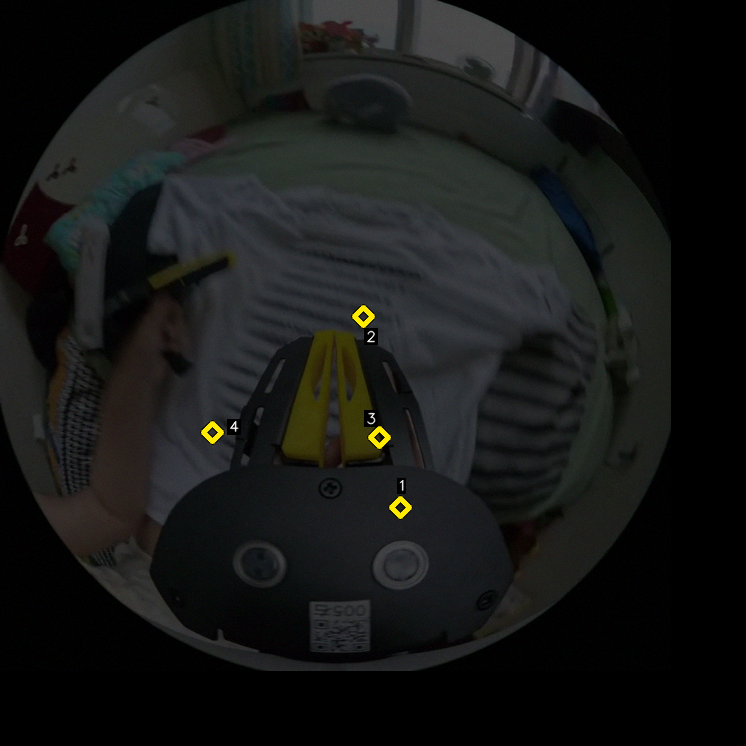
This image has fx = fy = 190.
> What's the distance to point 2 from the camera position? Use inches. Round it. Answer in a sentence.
It's roughly 11 inches from the lens.
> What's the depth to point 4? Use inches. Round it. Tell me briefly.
Around 9 inches.
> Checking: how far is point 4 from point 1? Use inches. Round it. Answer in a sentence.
It comes to 11 inches.
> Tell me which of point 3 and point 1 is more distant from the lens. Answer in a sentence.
Point 3 is the farther one.
